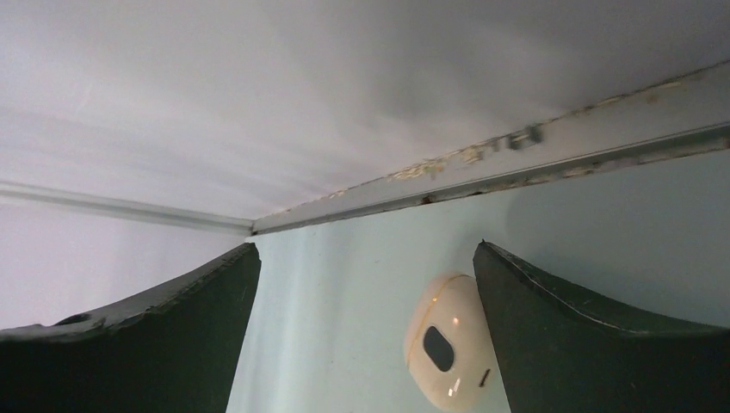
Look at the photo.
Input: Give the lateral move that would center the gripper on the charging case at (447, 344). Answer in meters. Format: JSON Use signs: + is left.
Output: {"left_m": -0.030}
